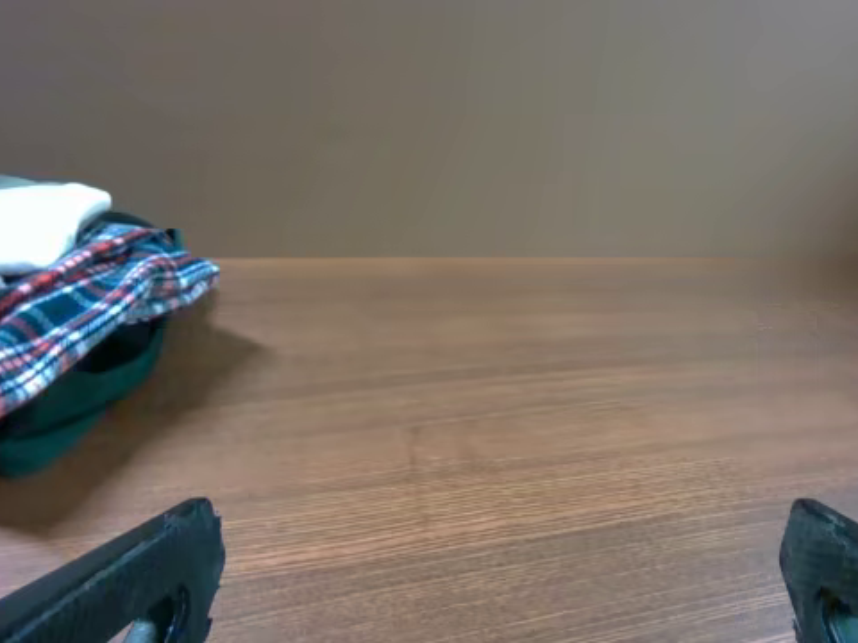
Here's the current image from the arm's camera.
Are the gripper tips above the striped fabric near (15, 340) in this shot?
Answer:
No.
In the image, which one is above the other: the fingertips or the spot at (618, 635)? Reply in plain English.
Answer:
The fingertips appear above the spot at (618, 635) in the image.
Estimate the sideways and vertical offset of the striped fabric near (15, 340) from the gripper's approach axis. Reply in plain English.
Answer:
To line the gripper up with the striped fabric near (15, 340) in its own frame, it should move 25.0 cm to the left and 6.4 cm down.
